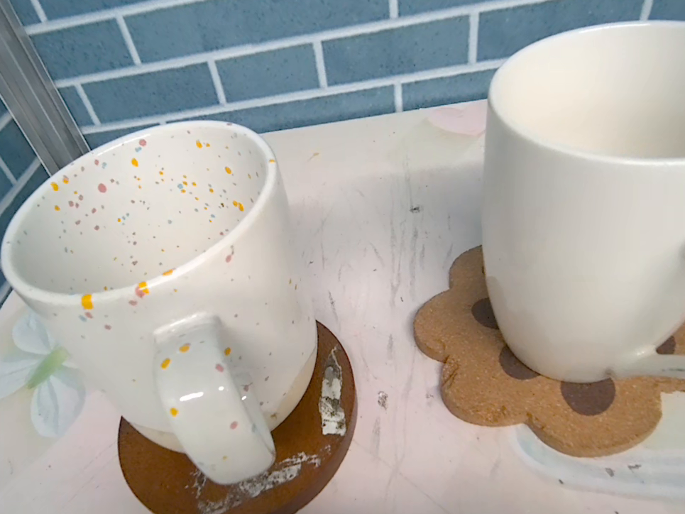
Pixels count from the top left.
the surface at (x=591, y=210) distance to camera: 5 in.
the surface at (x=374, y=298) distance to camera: 10 in.
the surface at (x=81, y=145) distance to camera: 18 in.
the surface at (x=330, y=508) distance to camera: 7 in.
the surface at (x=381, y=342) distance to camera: 9 in.
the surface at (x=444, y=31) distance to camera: 16 in.
